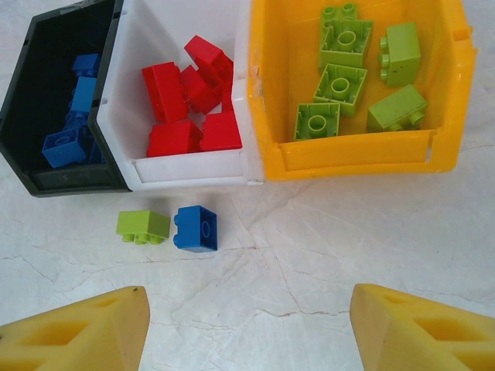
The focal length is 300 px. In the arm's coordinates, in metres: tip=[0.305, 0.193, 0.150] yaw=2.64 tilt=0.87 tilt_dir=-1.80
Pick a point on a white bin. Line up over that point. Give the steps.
White bin: at (186, 174)
Where the gripper would land: (309, 302)
Offset right in the picture ≈ -0.081 m
Offset up in the picture ≈ 0.094 m
Picture right, in the arm's axes = (cos(yaw), sin(yaw)) = (cos(2.64), sin(2.64)) = (-0.877, 0.481)
Picture up, in the arm's axes = (-sin(yaw), cos(yaw)) = (-0.481, -0.877)
Move = offset right · picture right + offset up · picture up = -0.081 · (-0.877, 0.481) + 0.094 · (-0.481, -0.877) = (0.026, -0.121) m
Target = tip + move = (0.305, 0.193) + (0.026, -0.121) = (0.331, 0.072) m
Length of the move = √(0.026² + (-0.121)²) = 0.124 m
Lined up to begin with (within 0.02 m)? 0.124 ≥ 0.02, so no
